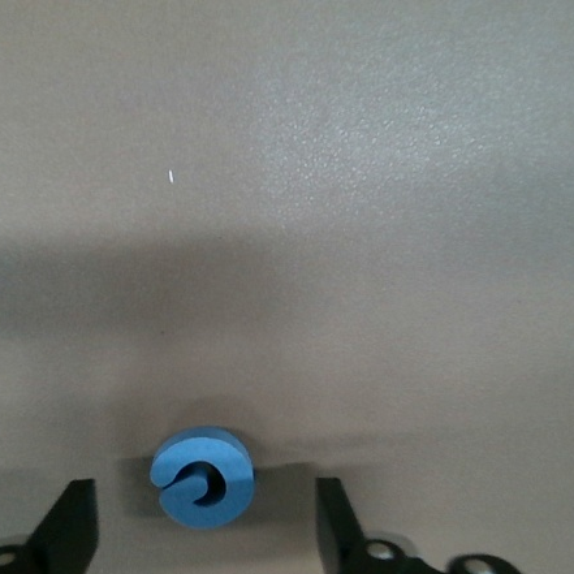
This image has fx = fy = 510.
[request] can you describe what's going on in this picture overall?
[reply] a robot gripper's two black fingers reach in from the bottom edge over a plain greyish-beige surface. a small curled object sits between them, and there are soft shadows and a shiny patch of light on the surface.
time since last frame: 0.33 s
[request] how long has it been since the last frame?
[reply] 0.33 s
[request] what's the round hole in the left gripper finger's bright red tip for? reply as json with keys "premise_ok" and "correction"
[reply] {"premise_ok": false, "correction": "the gripper finger's tip isn't bright red, it's black"}
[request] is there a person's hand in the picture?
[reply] no, no hand in view
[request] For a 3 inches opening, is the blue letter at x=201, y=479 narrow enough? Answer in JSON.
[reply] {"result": true}
